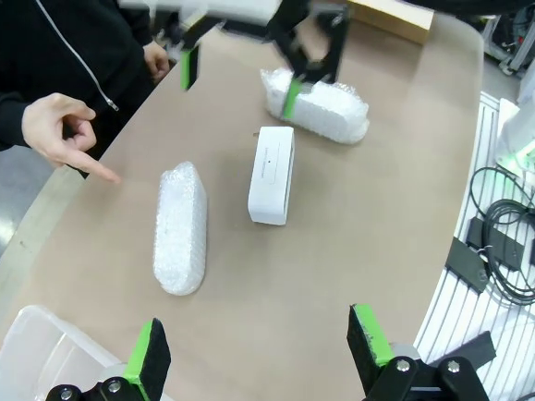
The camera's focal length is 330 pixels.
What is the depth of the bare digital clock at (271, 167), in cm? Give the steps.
Actual size ≈ 13.9 cm
Endpoints: (266, 223), (276, 127)
Apparent size = √((276 - 266)² + (223 - 127)²) = 97 px
Depth = focal length · actual size / apparent size = 330 · 13.9 / 97 = 47.3 cm
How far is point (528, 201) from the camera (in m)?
0.57
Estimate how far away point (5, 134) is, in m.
0.38
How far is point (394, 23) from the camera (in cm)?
56.1
